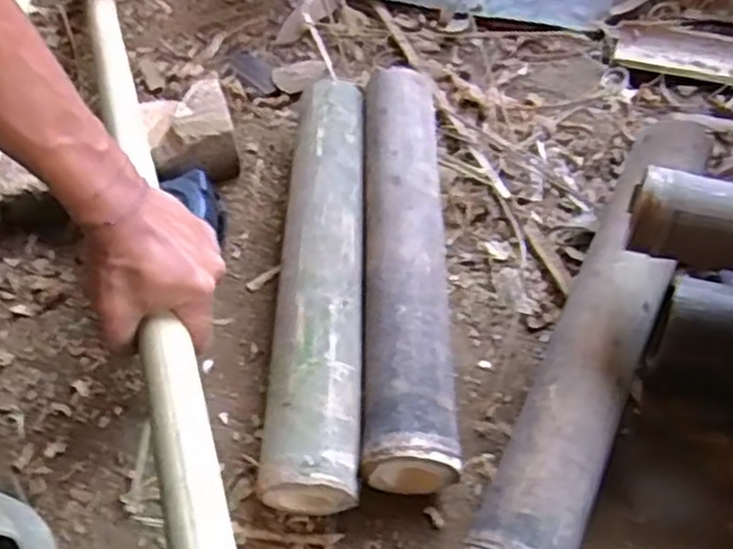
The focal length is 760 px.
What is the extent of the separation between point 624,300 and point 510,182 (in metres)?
0.169

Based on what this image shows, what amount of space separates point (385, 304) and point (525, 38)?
0.347 meters

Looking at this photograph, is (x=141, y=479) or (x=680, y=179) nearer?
(x=680, y=179)

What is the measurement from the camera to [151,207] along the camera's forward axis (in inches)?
18.94

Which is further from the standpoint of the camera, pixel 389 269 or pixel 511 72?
pixel 511 72

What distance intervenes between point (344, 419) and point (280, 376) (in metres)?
0.050

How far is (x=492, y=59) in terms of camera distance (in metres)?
0.706

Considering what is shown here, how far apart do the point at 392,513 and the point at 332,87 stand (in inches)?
13.49

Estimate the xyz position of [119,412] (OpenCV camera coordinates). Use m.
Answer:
(-0.171, 0.095, 0.525)

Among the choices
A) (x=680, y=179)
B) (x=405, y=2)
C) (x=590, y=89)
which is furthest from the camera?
(x=405, y=2)

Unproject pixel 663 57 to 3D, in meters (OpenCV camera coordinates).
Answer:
(0.261, -0.190, 0.666)

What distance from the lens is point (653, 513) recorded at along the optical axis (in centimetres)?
45.7

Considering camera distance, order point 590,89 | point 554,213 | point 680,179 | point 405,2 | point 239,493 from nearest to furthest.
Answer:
point 680,179 → point 239,493 → point 554,213 → point 590,89 → point 405,2

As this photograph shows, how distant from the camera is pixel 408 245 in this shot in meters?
0.528

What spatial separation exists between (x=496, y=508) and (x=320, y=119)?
329 mm

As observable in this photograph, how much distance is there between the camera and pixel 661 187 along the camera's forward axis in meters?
0.426

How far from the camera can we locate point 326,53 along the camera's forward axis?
72.2cm

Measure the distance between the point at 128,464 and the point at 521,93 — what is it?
1.467ft

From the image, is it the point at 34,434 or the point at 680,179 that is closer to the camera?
the point at 680,179

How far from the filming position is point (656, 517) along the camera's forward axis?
1.493 feet

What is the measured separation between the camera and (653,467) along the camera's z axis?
0.473 meters

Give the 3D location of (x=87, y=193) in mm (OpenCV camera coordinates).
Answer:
(-163, -47, 444)

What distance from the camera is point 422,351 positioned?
47.9 cm
